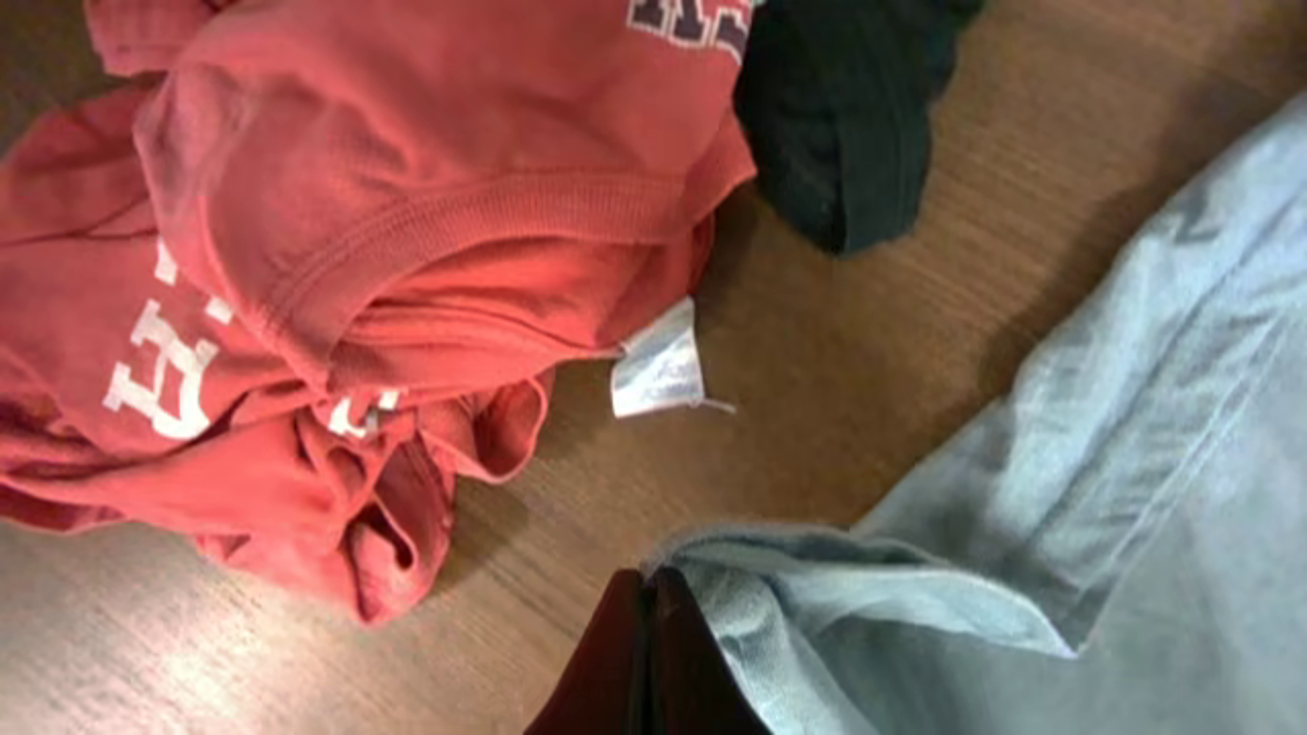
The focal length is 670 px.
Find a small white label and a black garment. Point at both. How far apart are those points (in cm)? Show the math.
Small white label: at (656, 374), depth: about 22.8 cm
Black garment: at (850, 60), depth: about 19.9 cm
Difference in the image plane: about 11.2 cm
Depth difference = 22.8 - 19.9 = 2.9 cm
Total distance = sqrt(difference in the image plane^2 + depth difference^2) = sqrt(11.2^2 + 2.9^2) = 11.6 cm
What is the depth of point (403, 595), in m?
0.224
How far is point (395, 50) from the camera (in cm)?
16.9
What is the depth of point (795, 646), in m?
0.170
